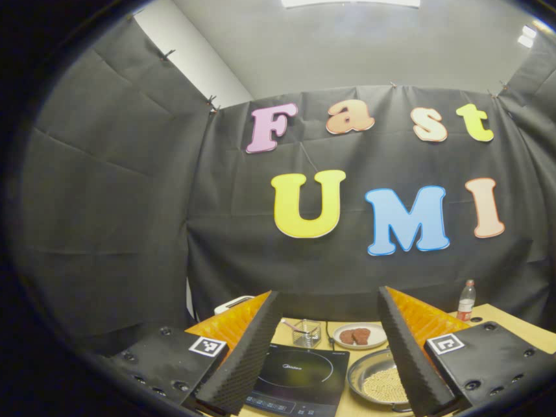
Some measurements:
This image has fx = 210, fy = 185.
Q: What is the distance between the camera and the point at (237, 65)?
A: 236 centimeters
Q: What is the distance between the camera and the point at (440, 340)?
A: 5 centimeters
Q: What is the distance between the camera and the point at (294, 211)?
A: 98 centimeters
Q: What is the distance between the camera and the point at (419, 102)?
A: 85 centimeters
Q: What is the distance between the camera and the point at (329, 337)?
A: 64 centimeters
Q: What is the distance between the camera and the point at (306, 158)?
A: 104 centimeters
